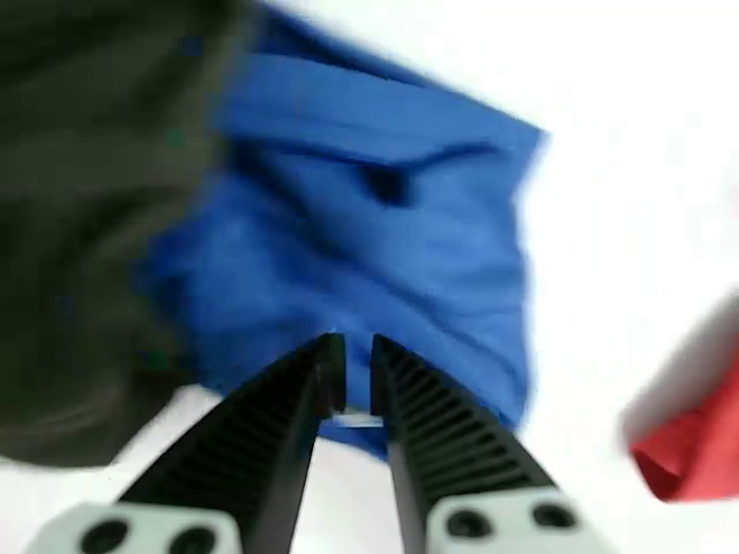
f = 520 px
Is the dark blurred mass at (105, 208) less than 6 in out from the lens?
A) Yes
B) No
A
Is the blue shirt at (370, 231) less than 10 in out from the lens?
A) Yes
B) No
A
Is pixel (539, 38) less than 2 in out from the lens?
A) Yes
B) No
B
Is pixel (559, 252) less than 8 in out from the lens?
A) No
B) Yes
B
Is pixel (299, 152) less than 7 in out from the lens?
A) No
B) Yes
B
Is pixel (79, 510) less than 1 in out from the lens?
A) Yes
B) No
B
